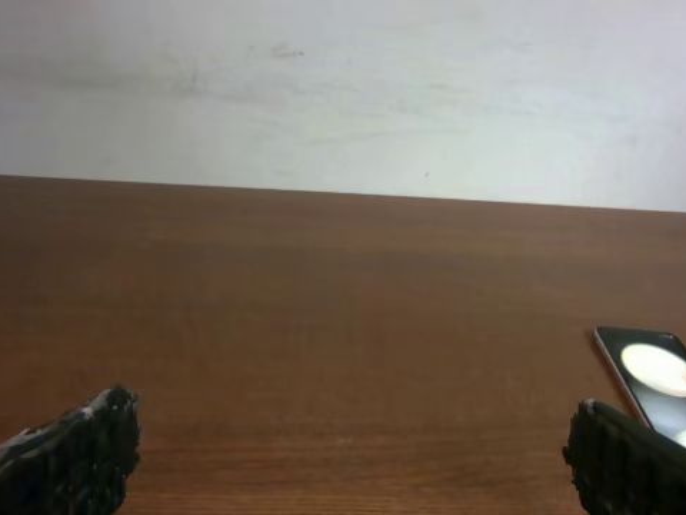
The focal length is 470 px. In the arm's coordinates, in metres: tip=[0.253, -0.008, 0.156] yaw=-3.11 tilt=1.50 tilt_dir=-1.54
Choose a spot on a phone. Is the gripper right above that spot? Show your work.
Phone: pixel (680, 405)
Going straight down, the gripper lands: below the picture
Offset right in the picture ≈ 0.239 m
Offset up in the picture ≈ 0.169 m
Picture right, in the arm's axes = (cos(yaw), sin(yaw)) = (cos(-3.11), sin(-3.11)) = (-1.000, -0.032)
Picture up, in the arm's axes = (-sin(yaw), cos(yaw)) = (0.032, -1.000)
Move = offset right · picture right + offset up · picture up = 0.239 · (-1.000, -0.032) + 0.169 · (0.032, -1.000) = (-0.234, -0.177) m
New position = tip + move = (0.253, -0.008) + (-0.234, -0.177) = (0.019, -0.185) m
Distance to move = √((-0.234)² + (-0.177)²) = 0.293 m
Lined up (within 0.02 m)? 0.293 ≥ 0.02, so no
